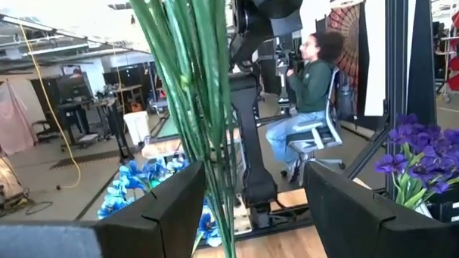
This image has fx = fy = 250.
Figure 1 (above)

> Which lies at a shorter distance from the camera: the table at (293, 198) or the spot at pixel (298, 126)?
The table at (293, 198).
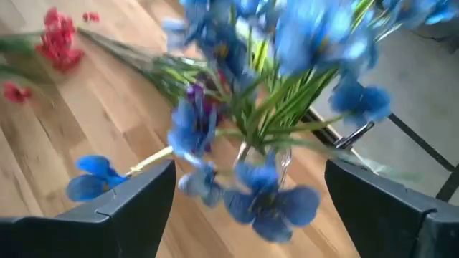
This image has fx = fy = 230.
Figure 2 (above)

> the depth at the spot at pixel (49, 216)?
0.30 metres.
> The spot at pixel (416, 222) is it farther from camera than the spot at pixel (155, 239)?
No.
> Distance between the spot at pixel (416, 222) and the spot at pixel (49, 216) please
0.38 metres.
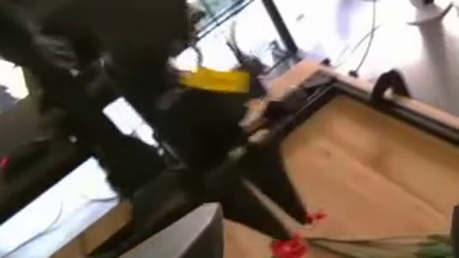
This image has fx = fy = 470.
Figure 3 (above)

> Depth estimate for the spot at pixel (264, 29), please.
3.26 metres.
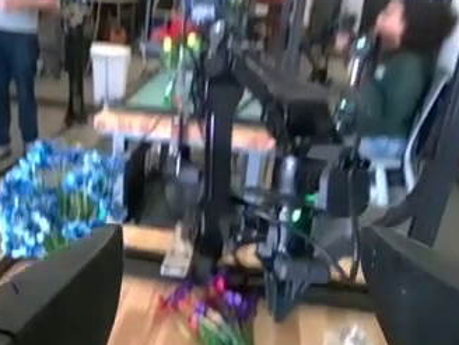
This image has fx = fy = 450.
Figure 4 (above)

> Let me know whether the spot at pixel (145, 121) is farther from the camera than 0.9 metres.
Yes.
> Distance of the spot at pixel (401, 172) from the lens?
2.24 metres.
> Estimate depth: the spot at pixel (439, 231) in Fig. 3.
0.52 metres.
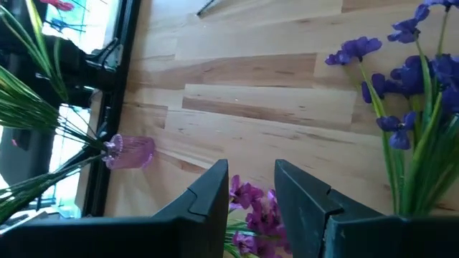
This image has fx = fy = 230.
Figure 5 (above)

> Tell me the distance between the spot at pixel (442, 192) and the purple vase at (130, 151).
0.43 metres.
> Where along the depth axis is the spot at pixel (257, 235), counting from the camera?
0.28 metres.
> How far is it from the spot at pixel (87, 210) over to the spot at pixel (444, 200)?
0.67 metres.
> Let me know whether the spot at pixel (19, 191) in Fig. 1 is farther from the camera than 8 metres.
No.
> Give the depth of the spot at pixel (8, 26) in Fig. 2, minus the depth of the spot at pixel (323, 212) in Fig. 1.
0.34 metres.
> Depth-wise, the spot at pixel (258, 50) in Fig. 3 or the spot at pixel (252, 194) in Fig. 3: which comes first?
The spot at pixel (252, 194) in Fig. 3.
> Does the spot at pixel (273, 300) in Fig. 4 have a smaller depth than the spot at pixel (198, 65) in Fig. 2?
No.
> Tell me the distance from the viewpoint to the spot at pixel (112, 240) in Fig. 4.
0.09 metres.
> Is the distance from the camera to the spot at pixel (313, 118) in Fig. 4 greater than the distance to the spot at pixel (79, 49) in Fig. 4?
No.
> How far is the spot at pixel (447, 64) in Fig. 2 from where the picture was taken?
2.12 metres.
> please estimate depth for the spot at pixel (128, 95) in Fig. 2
0.40 metres.
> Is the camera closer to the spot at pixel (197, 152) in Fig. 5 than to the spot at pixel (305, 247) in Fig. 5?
No.
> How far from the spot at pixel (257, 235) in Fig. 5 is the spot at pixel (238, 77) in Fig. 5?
0.22 metres.
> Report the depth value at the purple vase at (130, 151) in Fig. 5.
0.42 metres.
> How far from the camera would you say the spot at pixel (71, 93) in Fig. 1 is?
4.92 metres.
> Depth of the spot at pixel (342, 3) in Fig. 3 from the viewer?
3.22 metres.
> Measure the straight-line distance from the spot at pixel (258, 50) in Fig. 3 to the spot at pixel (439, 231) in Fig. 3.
2.77 metres.
